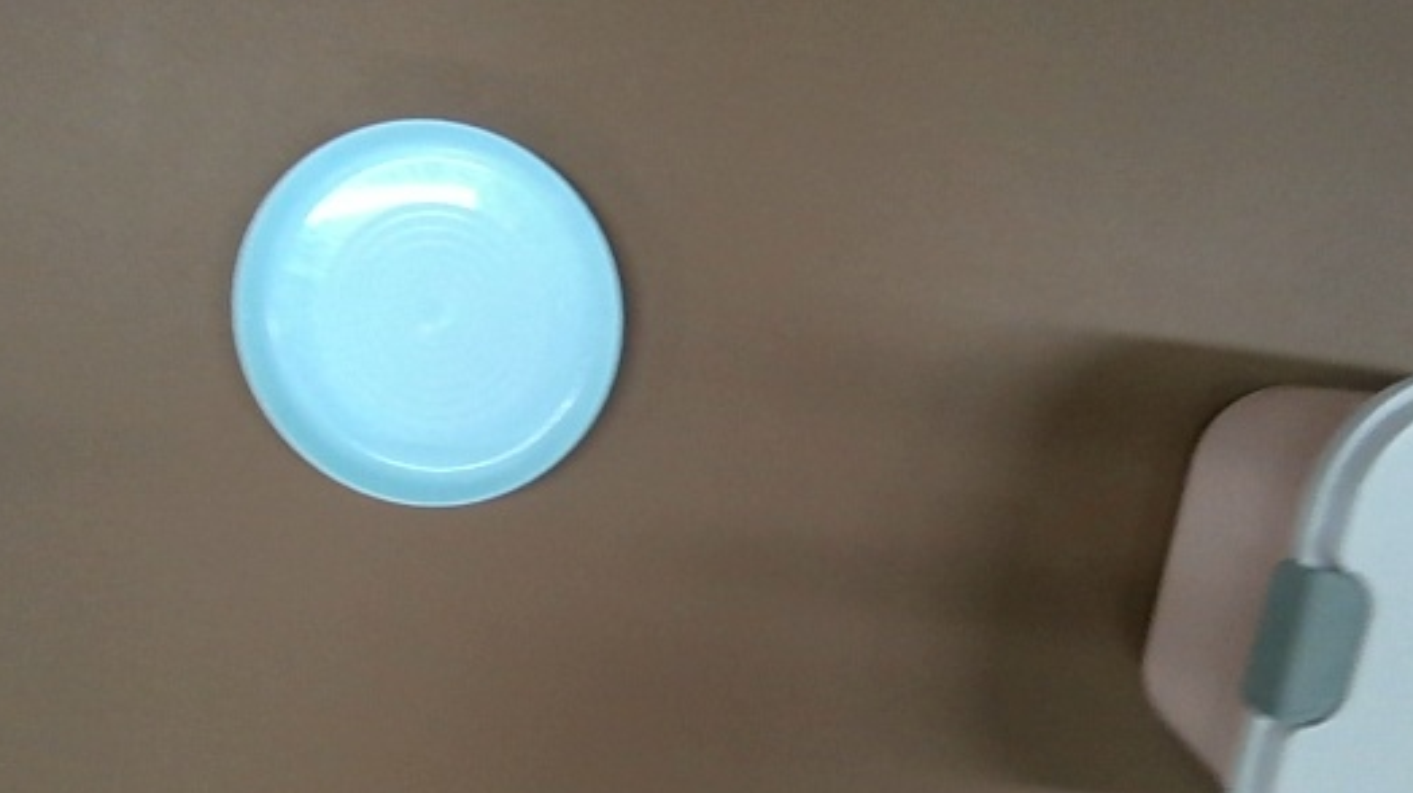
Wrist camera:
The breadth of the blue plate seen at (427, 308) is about 19 centimeters.
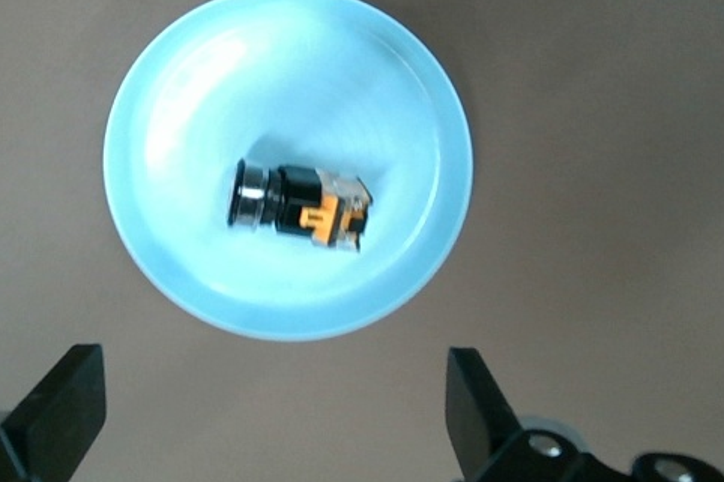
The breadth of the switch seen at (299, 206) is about 3 centimeters.
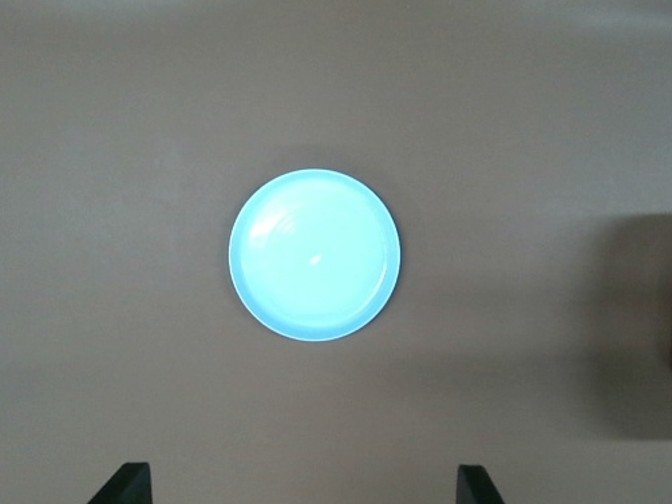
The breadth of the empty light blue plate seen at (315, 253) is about 19 centimeters.
